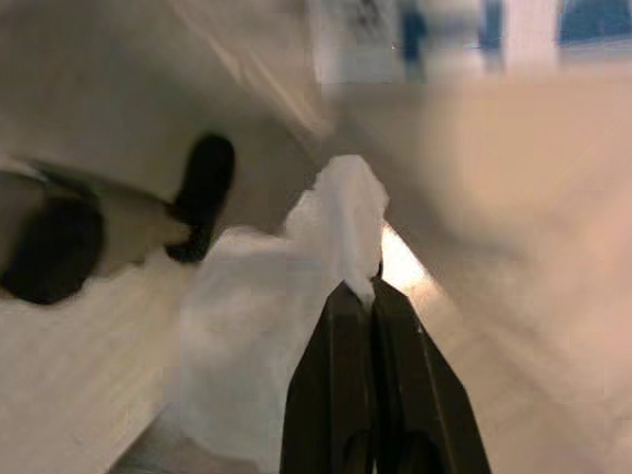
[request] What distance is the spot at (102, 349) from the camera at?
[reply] approximately 77.0 cm
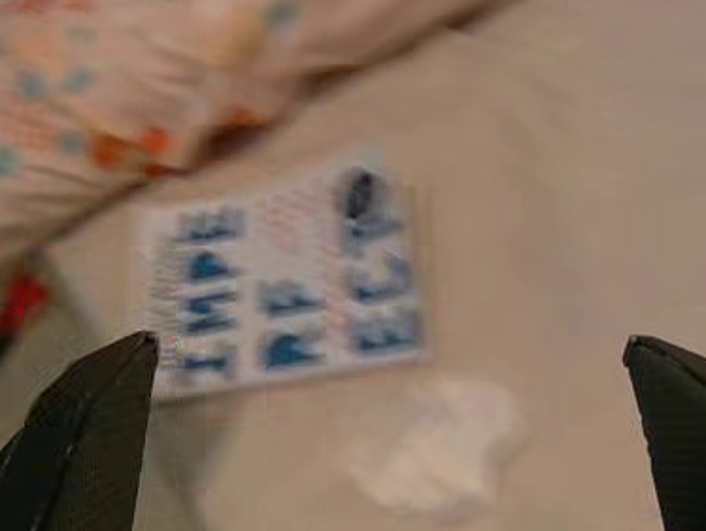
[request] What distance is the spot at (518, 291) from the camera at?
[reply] approximately 42.6 cm
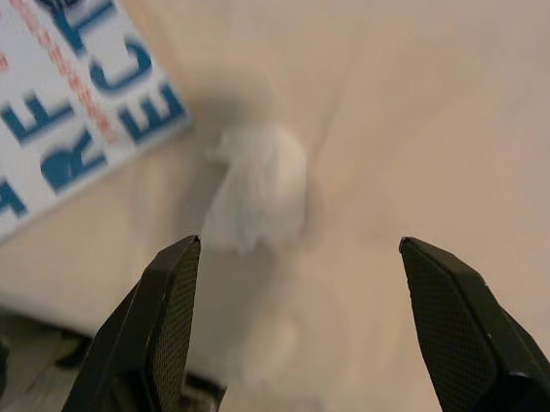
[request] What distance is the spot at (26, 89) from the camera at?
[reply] approximately 23.1 cm
